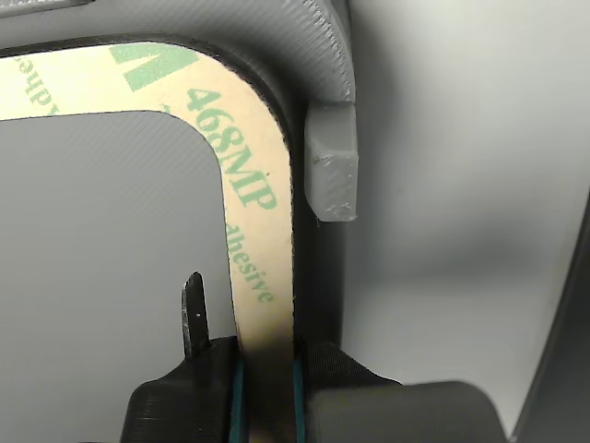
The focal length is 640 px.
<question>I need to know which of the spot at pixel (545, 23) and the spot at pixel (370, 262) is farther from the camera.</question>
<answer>The spot at pixel (370, 262)</answer>
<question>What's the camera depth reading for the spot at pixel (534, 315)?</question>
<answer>20 centimeters</answer>
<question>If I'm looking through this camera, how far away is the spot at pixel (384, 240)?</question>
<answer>19 centimeters</answer>
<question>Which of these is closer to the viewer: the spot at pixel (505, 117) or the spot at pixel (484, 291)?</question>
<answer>The spot at pixel (505, 117)</answer>
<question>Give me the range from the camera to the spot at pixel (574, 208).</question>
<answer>18 centimeters</answer>
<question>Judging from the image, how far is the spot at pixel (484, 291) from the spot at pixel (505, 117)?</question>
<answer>6 centimeters</answer>
